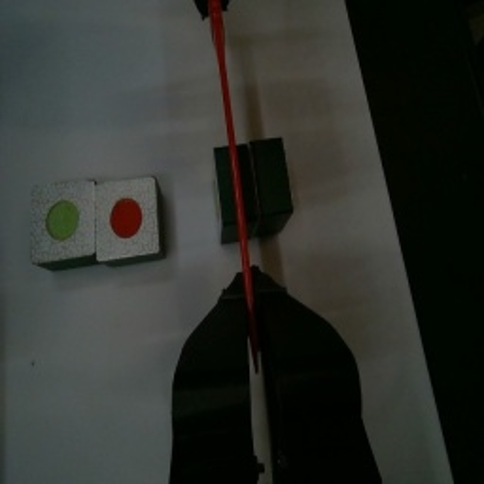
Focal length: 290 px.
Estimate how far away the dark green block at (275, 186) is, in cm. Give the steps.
Real size: about 1.6 cm
Endpoints: (257, 188), (287, 185)
Size in the image = sqrt((287 - 257)^2 + (188 - 185)^2) = 30 px
Depth = focal length * real size / size in the image = 290 * 1.6 / 30 = 15.5 cm
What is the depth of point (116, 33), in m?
0.206
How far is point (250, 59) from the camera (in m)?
0.210
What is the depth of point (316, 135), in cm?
20.5
